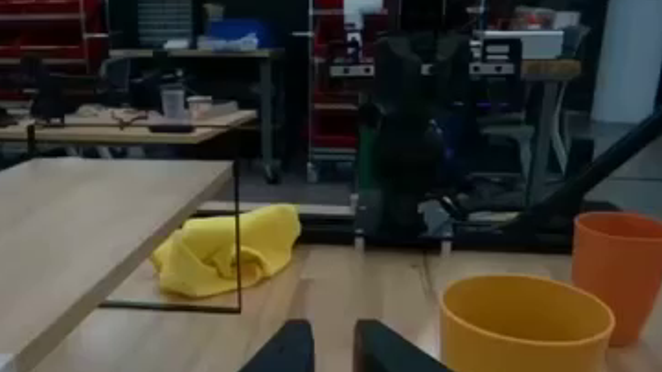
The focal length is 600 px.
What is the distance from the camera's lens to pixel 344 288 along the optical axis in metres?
0.641

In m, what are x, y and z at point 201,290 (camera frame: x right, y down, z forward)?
(-0.138, 0.110, 0.616)

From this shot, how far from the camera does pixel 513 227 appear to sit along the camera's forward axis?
0.769 metres

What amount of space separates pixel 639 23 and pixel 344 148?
223.9cm

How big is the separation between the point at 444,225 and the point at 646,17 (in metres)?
4.240

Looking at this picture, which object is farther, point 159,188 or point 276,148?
point 276,148

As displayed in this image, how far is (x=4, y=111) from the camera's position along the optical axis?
2.371 meters

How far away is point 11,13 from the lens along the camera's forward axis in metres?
4.263

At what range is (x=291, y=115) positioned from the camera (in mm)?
3960

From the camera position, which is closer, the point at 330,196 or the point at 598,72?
the point at 330,196

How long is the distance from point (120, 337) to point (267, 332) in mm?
135

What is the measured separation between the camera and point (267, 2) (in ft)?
12.660

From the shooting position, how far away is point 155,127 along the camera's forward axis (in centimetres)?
211.7

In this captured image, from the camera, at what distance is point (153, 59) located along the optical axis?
3726 mm

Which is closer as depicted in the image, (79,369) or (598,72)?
(79,369)

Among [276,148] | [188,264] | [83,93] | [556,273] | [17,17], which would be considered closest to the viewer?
[188,264]

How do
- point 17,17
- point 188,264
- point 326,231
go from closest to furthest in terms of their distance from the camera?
1. point 188,264
2. point 326,231
3. point 17,17

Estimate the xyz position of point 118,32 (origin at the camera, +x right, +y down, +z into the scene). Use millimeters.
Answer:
(-1459, -1044, 4099)

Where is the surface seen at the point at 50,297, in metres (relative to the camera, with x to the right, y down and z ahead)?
(-0.129, 0.051, 0.261)

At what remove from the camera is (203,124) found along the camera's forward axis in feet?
7.230

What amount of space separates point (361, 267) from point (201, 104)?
6.245ft

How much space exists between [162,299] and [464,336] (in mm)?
394

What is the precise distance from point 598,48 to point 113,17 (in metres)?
3.386
